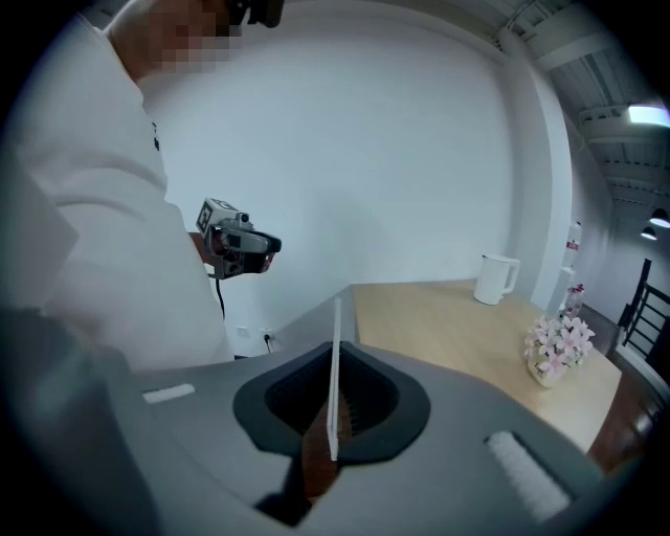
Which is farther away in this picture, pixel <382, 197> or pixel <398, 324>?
pixel <382, 197>
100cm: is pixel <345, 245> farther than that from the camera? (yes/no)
no
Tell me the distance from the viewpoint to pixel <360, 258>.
85.5cm
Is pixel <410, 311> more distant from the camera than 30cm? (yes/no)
yes
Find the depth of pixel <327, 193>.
75.4cm
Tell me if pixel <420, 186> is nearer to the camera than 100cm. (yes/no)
yes
